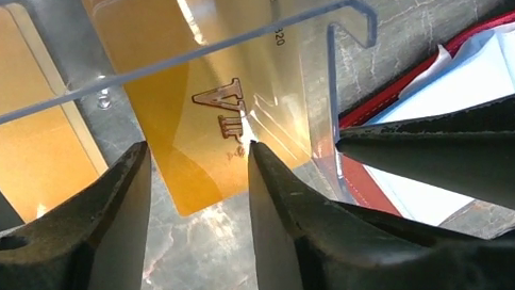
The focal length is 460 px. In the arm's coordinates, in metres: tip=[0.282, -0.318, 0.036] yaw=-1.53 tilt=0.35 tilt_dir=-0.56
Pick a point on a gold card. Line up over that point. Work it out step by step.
Gold card: at (205, 94)
Where the gripper would land: (200, 151)
Gap right in the image ≈ 0.002 m
Gap up in the image ≈ 0.021 m
Image right, in the arm's axes = (cos(yaw), sin(yaw)) = (cos(-1.53), sin(-1.53)) = (0.041, -0.999)
Image up, in the arm's axes = (-sin(yaw), cos(yaw)) = (0.999, 0.041)
Move = gap right × image right + gap up × image up = 0.002 × (0.041, -0.999) + 0.021 × (0.999, 0.041) = (0.021, -0.001) m
Goal = tip + move = (0.282, -0.318) + (0.021, -0.001) = (0.303, -0.319) m
Length of the move = √(0.021² + (-0.001)²) = 0.021 m
Lined up to begin with (within 0.02 m)? 0.021 ≥ 0.02, so no
